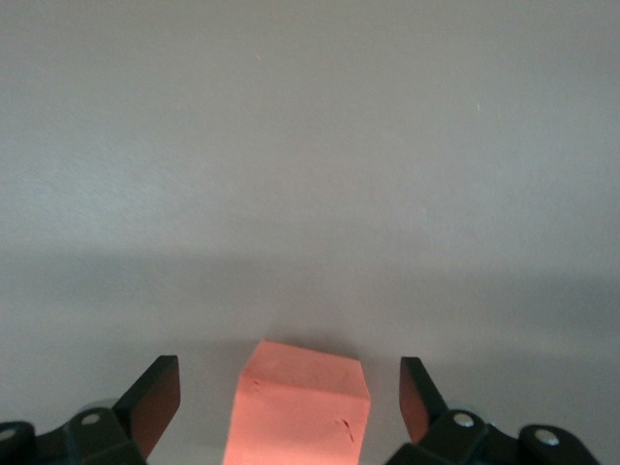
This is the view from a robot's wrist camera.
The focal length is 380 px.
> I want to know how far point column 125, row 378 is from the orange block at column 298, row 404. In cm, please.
Around 13.2 cm
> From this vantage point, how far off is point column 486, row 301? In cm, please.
Around 22.6 cm
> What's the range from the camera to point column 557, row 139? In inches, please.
Around 8.9 in
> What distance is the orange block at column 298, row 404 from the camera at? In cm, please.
Around 16.4 cm
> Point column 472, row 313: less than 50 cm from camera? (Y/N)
Y
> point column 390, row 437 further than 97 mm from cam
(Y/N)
Y
